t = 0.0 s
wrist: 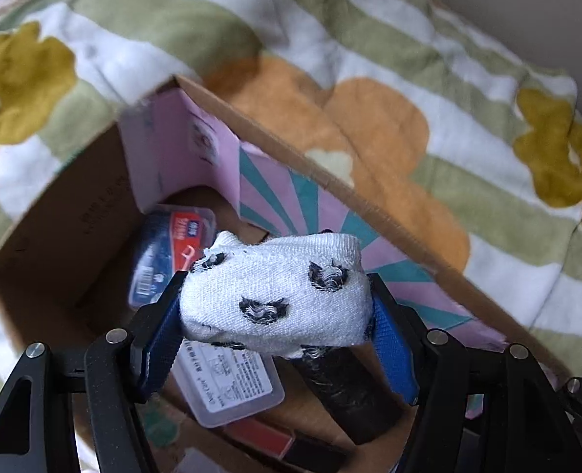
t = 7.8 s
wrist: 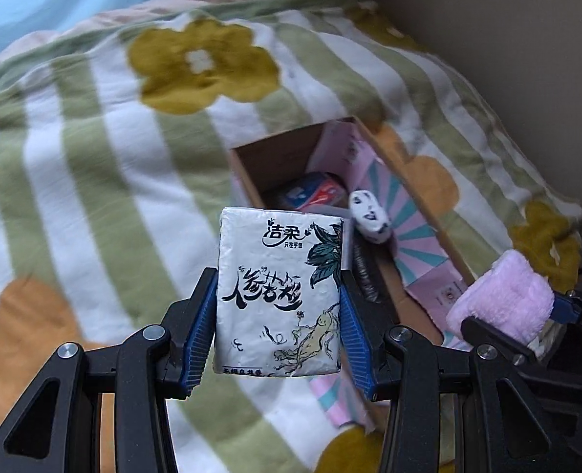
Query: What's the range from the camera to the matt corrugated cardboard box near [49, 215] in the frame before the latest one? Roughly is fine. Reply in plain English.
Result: 0.13 m, roughly.
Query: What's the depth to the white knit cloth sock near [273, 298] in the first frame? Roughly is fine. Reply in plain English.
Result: The camera is 0.09 m from the white knit cloth sock near [273, 298] in the first frame.
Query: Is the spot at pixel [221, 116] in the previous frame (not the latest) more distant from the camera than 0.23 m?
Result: no
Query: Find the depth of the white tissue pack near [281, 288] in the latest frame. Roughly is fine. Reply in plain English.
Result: Roughly 0.10 m from the viewpoint.
